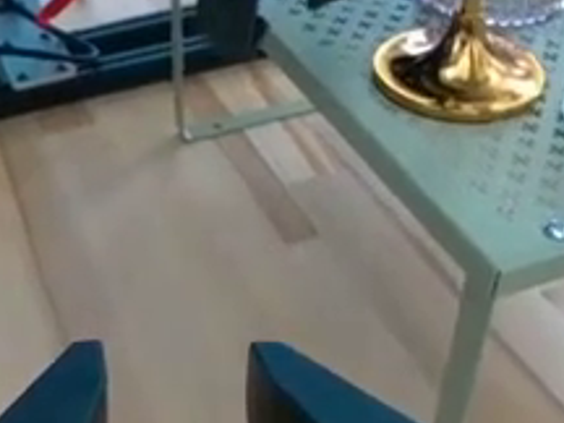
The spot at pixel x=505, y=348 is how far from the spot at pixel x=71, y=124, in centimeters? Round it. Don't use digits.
thirty-three centimetres
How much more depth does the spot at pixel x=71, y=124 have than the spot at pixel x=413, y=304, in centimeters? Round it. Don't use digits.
twelve centimetres
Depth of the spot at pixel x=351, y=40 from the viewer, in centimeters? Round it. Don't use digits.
forty centimetres
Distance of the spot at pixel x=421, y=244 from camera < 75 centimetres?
yes
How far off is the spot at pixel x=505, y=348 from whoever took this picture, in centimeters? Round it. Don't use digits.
forty-six centimetres
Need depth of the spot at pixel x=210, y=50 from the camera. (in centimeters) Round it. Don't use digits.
sixty-five centimetres
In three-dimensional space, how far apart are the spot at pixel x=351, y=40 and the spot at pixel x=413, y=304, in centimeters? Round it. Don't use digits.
sixteen centimetres
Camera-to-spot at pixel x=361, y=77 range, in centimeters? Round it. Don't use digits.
thirty-eight centimetres
